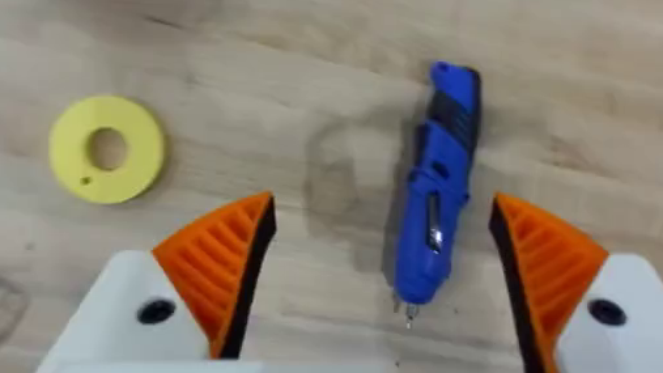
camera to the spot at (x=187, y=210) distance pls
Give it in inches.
16.8 in
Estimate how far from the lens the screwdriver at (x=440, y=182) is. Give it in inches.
15.1 in
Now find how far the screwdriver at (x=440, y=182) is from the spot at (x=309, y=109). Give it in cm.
13.0 cm
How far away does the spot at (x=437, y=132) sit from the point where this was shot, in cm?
38.6 cm
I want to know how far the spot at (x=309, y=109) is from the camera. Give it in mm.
420 mm
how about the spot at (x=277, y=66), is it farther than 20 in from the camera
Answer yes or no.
No
